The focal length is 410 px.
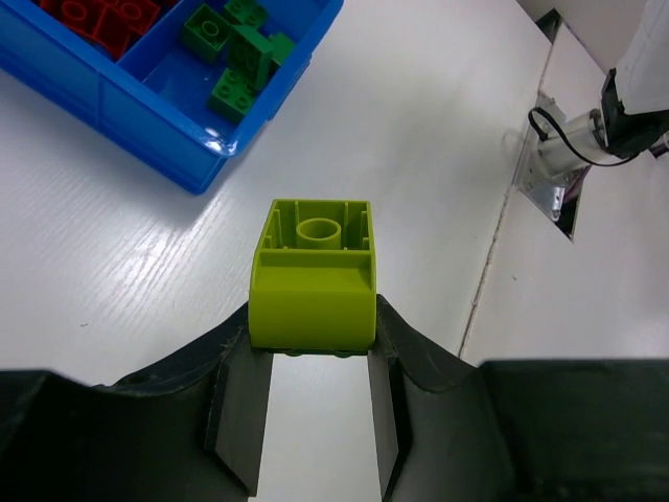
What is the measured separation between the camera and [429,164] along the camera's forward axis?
0.465m

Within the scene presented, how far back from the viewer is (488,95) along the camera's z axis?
1.827 feet

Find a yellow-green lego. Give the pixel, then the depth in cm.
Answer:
[315,275], 10.5 cm

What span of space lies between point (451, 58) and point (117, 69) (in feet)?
1.422

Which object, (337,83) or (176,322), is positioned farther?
(337,83)

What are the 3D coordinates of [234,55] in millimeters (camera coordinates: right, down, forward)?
(-88, -165, 344)

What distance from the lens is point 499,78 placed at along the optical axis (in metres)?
0.581

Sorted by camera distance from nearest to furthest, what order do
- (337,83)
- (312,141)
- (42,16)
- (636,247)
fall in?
(42,16) → (312,141) → (337,83) → (636,247)

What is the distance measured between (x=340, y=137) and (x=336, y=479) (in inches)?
12.11

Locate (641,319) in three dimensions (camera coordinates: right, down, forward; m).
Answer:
(0.465, 0.104, 0.622)

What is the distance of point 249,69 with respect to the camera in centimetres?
33.9

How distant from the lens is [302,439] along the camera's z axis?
32.0cm

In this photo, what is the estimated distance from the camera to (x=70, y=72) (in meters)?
0.249

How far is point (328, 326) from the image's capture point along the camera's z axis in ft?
0.334

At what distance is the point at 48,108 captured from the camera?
284mm

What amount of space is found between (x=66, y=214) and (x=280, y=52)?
0.215 metres

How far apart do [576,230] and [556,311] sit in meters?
0.141

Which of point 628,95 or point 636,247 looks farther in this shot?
point 636,247
